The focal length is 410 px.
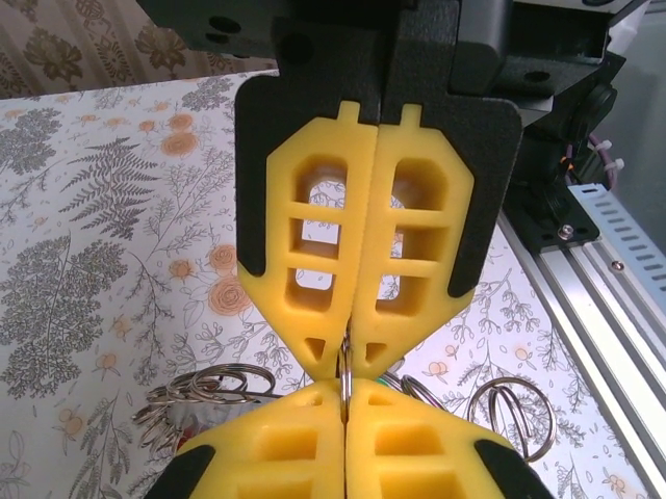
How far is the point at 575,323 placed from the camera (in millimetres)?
326

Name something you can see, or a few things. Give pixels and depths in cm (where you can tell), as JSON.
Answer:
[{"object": "aluminium rail", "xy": [614, 301], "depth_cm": 33.7}, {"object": "keyring", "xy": [344, 376]}]

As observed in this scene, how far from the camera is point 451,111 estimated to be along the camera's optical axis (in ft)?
0.24

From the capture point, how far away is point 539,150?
0.36m

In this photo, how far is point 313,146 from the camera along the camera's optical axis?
0.08 meters

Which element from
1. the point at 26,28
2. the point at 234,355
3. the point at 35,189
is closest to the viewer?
the point at 234,355

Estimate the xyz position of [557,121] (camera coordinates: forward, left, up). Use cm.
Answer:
(32.5, -17.8, 10.4)

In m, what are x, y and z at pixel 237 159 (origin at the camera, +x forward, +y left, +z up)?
(0.078, 0.019, 0.017)

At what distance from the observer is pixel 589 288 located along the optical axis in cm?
34.6

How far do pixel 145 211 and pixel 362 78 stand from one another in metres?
0.38

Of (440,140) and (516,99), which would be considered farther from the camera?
(516,99)

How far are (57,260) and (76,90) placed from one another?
1.122ft

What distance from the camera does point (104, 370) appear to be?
1.002 ft

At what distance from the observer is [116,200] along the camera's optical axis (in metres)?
0.41

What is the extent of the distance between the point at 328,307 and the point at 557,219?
35.5 centimetres

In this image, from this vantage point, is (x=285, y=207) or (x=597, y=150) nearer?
(x=285, y=207)

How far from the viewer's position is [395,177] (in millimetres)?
84

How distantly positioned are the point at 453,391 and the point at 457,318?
2.37 inches
